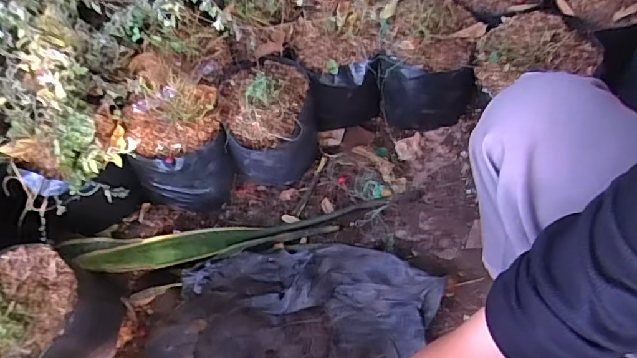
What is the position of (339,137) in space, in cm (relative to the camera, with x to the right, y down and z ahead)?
(3.6, -7.2, 83.2)

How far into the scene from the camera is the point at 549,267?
0.325m

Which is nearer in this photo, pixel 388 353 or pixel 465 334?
pixel 465 334

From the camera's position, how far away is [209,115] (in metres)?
0.686

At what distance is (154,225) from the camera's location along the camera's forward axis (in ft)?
2.452

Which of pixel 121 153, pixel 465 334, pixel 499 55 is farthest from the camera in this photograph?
pixel 499 55

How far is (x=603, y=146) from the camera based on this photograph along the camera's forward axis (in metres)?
0.370

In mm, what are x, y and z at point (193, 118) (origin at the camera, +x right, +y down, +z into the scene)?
(-179, -86, 682)

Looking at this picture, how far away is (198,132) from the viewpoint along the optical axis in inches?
26.71

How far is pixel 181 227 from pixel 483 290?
46.9 cm

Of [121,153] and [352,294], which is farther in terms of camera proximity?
[352,294]

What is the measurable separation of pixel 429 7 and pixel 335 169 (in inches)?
11.38

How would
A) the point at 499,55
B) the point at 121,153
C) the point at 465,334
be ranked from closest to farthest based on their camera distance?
the point at 465,334 → the point at 121,153 → the point at 499,55

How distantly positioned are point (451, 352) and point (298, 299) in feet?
1.069

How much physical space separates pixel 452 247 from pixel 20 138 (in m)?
0.625

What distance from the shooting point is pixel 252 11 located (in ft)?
2.355

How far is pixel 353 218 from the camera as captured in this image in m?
0.768

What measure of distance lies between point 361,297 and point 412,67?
338mm

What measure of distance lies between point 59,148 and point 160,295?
0.837ft

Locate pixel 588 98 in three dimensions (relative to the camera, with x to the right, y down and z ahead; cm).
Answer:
(21.2, -6.3, 37.4)

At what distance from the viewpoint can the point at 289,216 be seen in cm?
76.9

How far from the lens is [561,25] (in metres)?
0.658
